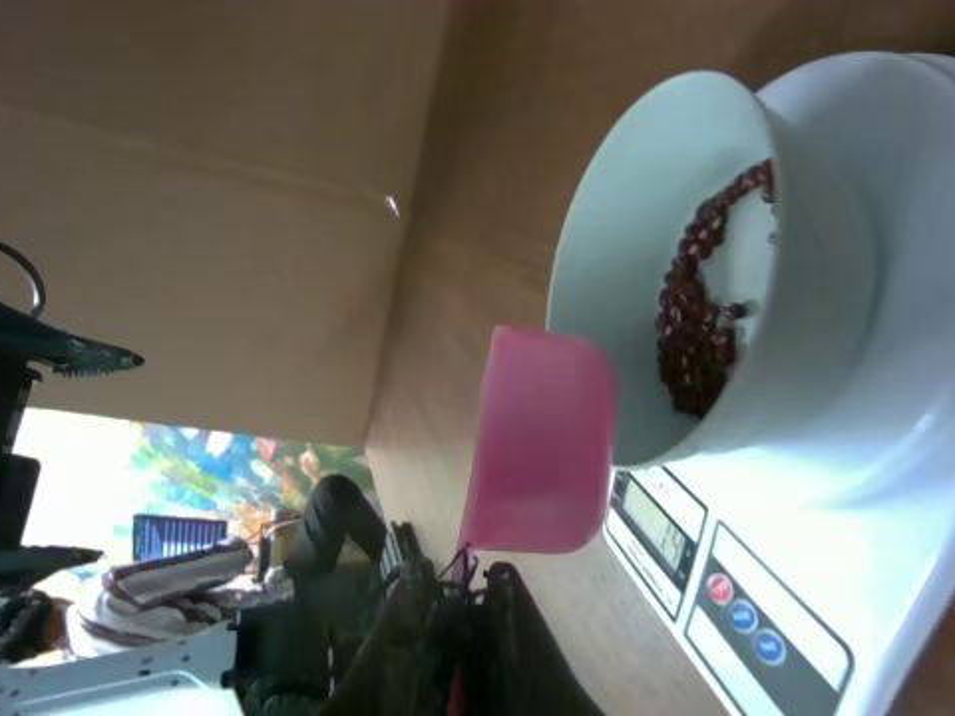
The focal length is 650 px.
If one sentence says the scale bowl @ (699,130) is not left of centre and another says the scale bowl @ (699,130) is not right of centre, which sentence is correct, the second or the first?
the first
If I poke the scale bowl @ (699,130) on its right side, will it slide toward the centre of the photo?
yes
